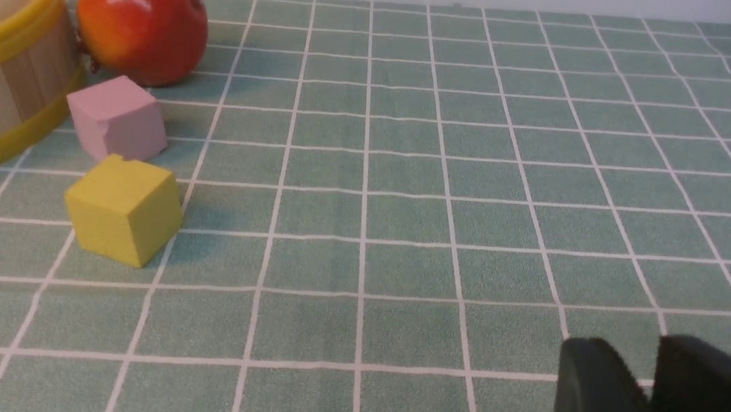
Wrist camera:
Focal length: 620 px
How far into the scene is the pink cube seen at [115, 118], counting from the camera?
(1) 13.3 inches
(2) 63.7 inches
(3) 29.1 inches
Answer: 1
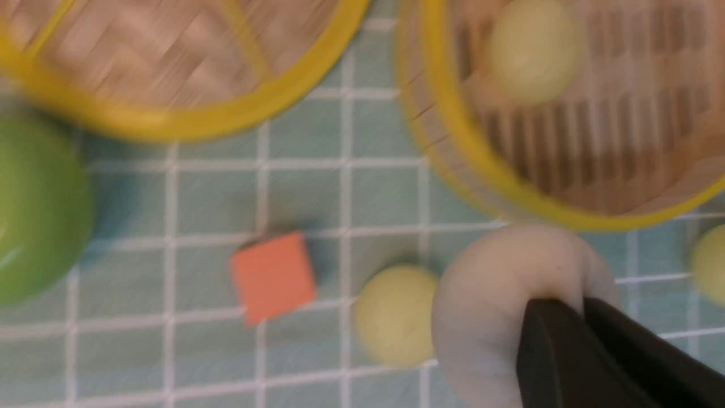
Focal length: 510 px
How far into the scene is pixel [431, 111], counting from the camera?
(1) 10.4 inches
(2) 49.3 inches
(3) 17.5 inches
(4) 29.4 inches
Answer: 1
